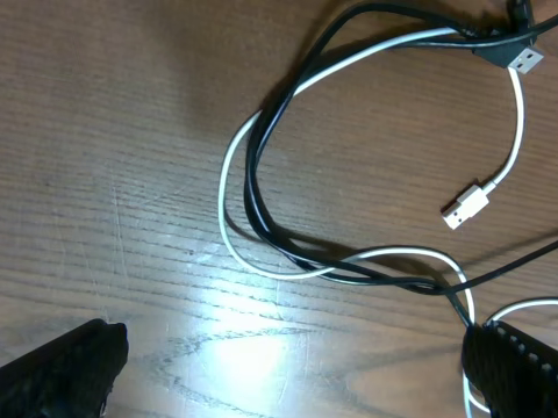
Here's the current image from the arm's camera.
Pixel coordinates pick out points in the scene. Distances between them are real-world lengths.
Please give distance of the point at (192, 128) from the point at (83, 286). Round it. Use a full sentence. -> A straight line from the point at (192, 128) to the point at (83, 286) would be 10 cm long.
Could you work out the distance between the point at (193, 223) and the point at (143, 304)? Round it. Use a full sentence. -> The actual distance between the point at (193, 223) and the point at (143, 304) is close to 6 cm.
I need to know: is the point at (83, 286) over 11 cm from the camera? Yes or no? -> Yes.
Q: distance between the point at (320, 394) and the point at (327, 171)? Round it. Use a full sentence. -> The Euclidean distance from the point at (320, 394) to the point at (327, 171) measures 15 cm.
how far away is the point at (192, 128) from the camera in this shot
Round it. Use a full sentence. -> Seen from the camera, the point at (192, 128) lies at a depth of 19 cm.
What depth does the camera see the point at (320, 394) at? Round it. Use a full sentence. -> Looking through the camera, the point at (320, 394) is about 25 cm away.
From this vantage point, how far off is the point at (127, 233)? Round it. Use a full sentence. -> The point at (127, 233) lies at roughly 20 cm from the camera.
The point at (193, 223) is how far from the camera? Round it. Use a full sentence. -> The camera's distance to the point at (193, 223) comes out to 20 cm.
